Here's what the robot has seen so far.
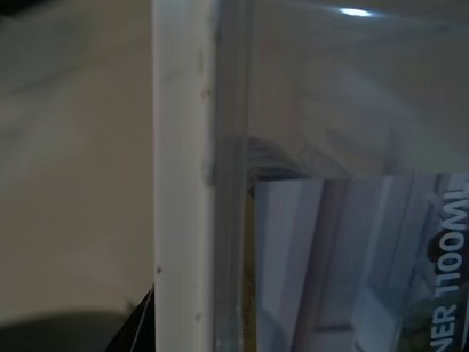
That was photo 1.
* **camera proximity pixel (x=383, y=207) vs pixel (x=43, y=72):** Pixel (x=383, y=207).
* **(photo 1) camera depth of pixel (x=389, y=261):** 7 cm.
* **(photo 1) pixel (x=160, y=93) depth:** 7 cm.
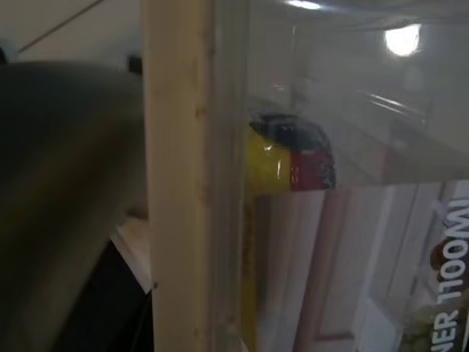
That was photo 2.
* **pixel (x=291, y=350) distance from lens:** 7 cm.
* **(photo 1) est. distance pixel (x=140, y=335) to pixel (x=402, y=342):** 4 cm.
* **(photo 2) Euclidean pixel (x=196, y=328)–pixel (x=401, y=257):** 3 cm.
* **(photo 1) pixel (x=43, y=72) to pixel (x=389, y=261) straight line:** 97 cm.
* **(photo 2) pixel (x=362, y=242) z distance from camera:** 7 cm.
